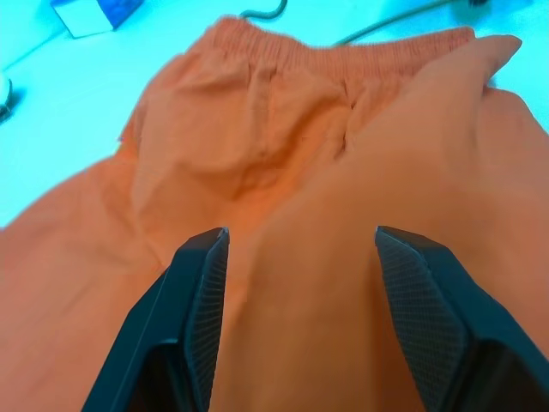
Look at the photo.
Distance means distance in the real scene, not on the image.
dist the point at [218, 164] to the point at [4, 107]? 385 mm
Find out if the point at [4, 107] is farther than 200 mm from the camera
Return a boolean. true
which is deeper the point at [218, 164] or the point at [406, 233] the point at [218, 164]
Quick one: depth of the point at [127, 321]? 66 mm
